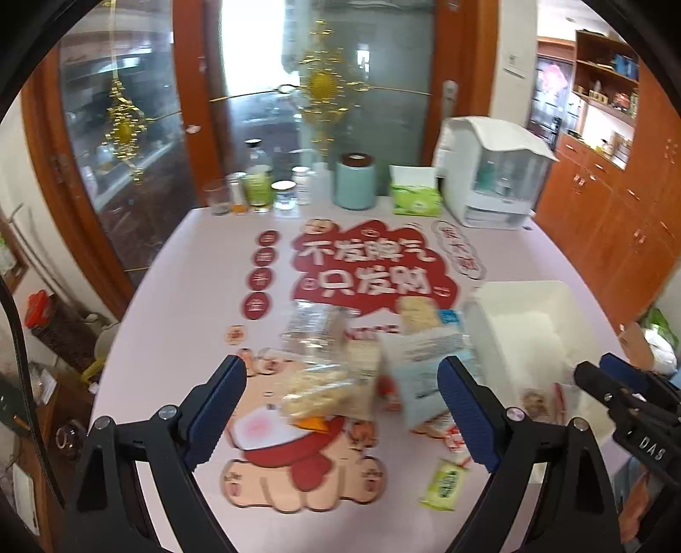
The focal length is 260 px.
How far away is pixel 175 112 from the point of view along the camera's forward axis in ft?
1.724

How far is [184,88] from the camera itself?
1.451 ft

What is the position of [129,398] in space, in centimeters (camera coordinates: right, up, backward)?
(-35.2, -18.5, -30.5)

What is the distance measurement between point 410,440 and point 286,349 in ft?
0.704

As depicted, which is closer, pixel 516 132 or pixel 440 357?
pixel 440 357

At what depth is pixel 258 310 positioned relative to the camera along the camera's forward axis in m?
0.443

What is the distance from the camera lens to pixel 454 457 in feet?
0.876

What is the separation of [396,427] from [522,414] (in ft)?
0.927

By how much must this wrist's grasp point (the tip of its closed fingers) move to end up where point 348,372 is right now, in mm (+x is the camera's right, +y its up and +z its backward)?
(13, -73, -197)

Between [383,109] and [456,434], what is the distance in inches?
29.33

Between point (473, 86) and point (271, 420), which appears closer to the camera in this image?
point (271, 420)

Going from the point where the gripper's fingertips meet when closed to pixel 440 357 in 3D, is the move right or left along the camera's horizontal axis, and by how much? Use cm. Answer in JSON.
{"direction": "right", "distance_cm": 13.5}

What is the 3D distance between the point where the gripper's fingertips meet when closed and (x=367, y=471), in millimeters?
240

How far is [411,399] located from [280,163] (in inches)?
26.60

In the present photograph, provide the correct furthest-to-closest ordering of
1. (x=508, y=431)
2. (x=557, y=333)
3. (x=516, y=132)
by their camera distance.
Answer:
(x=516, y=132)
(x=557, y=333)
(x=508, y=431)

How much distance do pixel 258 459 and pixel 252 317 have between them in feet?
0.783

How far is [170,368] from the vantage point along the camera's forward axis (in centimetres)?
35.4

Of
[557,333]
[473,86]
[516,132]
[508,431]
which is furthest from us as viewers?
[473,86]

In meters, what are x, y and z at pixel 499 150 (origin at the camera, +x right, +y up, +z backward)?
(0.360, 0.312, -0.448)

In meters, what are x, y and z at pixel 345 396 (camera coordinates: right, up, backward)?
(0.008, -0.130, -0.299)

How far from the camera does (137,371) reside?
1.122 ft

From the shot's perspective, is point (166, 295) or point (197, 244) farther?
point (197, 244)

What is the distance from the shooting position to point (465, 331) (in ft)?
1.296

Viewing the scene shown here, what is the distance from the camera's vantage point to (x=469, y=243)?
590 mm

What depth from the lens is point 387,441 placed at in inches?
11.61

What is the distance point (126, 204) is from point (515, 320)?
1513mm

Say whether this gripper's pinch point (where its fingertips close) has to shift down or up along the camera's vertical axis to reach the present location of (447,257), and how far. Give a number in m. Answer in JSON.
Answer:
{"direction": "up", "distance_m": 0.104}
